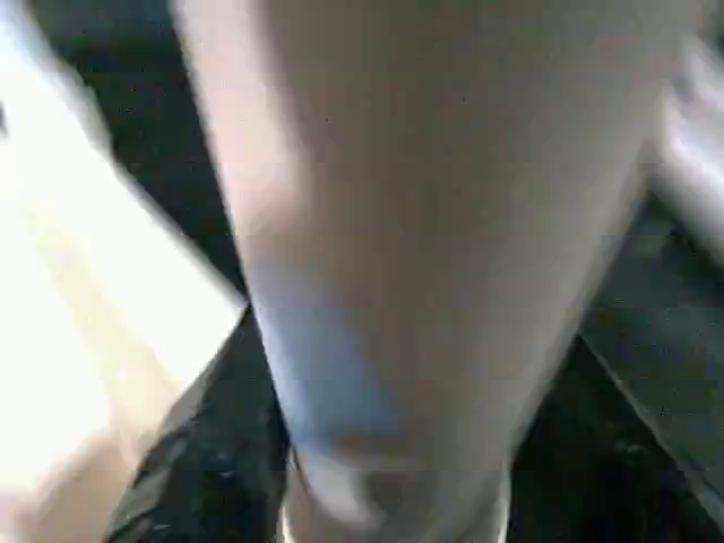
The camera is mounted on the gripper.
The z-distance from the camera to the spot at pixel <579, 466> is 0.07 m.
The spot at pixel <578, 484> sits 0.07 m from the camera.
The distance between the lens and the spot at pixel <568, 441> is 0.07 m.
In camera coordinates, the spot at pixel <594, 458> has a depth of 0.06 m.
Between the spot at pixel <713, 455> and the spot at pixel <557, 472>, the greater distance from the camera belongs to the spot at pixel <713, 455>.
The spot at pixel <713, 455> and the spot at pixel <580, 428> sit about 0.15 m from each other.
